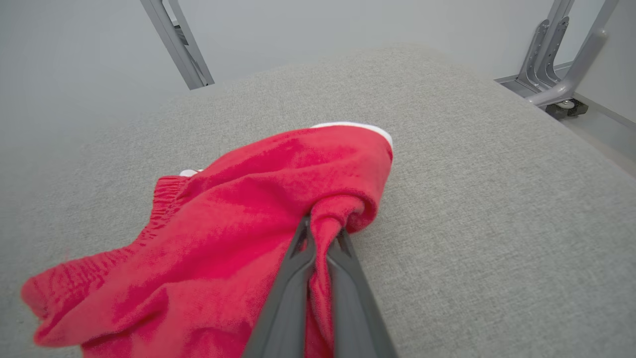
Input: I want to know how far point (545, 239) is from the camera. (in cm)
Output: roughly 13.0 cm
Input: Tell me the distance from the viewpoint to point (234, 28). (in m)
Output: roughly 0.546 m
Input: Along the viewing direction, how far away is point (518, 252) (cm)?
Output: roughly 12.8 cm
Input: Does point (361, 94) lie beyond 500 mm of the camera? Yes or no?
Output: no
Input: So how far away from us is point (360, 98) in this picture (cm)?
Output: roughly 26.0 cm
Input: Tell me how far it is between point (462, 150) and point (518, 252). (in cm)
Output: roughly 8.3 cm
